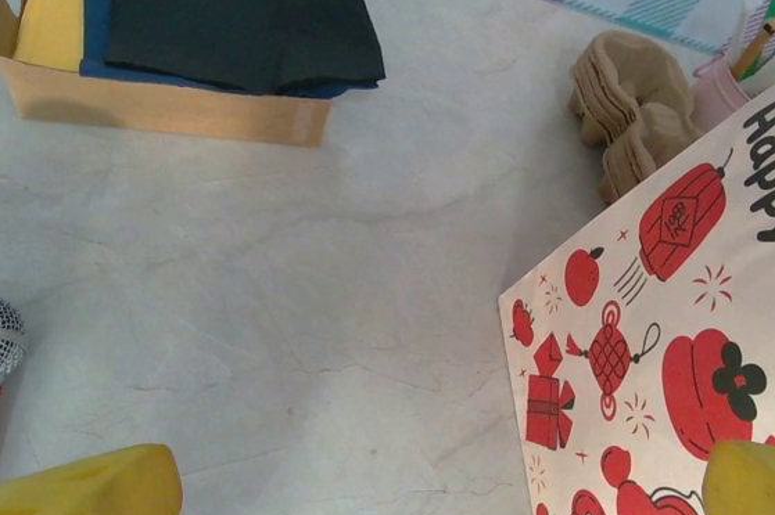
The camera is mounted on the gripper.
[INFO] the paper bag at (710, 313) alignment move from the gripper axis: Right 12.0 cm and down 5.1 cm.
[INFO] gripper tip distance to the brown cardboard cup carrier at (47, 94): 39.3 cm.
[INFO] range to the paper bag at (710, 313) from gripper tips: 18.9 cm.
